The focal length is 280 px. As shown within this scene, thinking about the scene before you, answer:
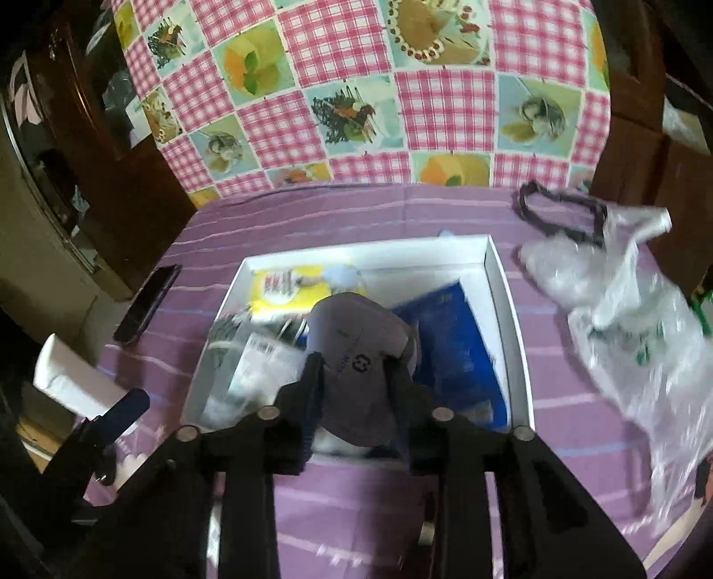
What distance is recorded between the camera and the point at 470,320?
191mm

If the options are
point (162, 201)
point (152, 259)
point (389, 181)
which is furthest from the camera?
point (152, 259)

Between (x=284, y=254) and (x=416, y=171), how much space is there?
23.4 cm

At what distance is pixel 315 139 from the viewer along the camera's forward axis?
0.356m

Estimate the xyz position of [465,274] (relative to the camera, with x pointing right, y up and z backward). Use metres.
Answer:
(0.112, 0.019, -0.256)

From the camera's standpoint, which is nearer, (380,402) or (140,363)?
(380,402)

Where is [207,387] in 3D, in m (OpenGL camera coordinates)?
(-0.134, -0.086, -0.216)

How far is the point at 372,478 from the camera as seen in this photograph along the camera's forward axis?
16.3 centimetres

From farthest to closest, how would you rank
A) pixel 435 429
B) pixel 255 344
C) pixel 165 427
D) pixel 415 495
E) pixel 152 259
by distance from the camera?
1. pixel 152 259
2. pixel 165 427
3. pixel 255 344
4. pixel 415 495
5. pixel 435 429

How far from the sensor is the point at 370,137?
1.111 ft

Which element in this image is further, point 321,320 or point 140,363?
point 140,363

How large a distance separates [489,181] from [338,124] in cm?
23.4

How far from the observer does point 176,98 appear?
0.304m

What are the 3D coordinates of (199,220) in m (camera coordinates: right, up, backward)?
(-0.326, 0.156, -0.501)

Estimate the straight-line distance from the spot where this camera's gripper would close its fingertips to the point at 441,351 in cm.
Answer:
8.2

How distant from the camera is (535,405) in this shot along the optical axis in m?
0.163

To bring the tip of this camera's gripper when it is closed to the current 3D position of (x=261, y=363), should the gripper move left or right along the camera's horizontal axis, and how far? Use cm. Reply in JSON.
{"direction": "left", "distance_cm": 6.9}

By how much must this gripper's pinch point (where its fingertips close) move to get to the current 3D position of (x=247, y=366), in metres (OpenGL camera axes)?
(-0.078, -0.017, -0.055)

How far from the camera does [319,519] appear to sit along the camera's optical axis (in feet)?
0.484

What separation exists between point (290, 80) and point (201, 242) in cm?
31.7

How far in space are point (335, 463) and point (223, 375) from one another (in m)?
0.100

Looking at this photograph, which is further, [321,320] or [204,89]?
[204,89]

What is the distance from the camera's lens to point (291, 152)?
0.382m

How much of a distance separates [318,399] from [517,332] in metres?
0.145

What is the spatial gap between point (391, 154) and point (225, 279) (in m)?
0.293

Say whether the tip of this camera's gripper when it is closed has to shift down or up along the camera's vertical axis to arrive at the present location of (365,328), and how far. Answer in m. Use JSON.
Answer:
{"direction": "up", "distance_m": 0.021}

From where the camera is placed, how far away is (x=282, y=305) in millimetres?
219
